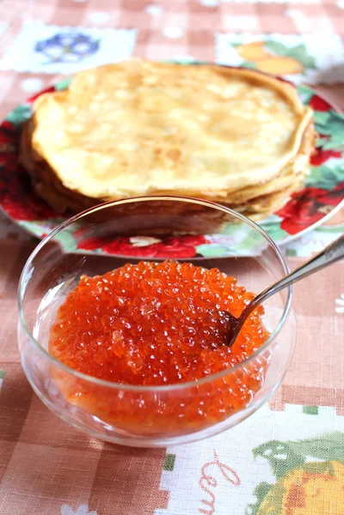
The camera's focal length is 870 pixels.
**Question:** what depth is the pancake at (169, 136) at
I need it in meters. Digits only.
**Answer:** 0.534

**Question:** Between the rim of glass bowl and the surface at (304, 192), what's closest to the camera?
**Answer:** rim of glass bowl

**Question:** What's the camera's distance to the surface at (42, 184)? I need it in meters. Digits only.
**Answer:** 0.519

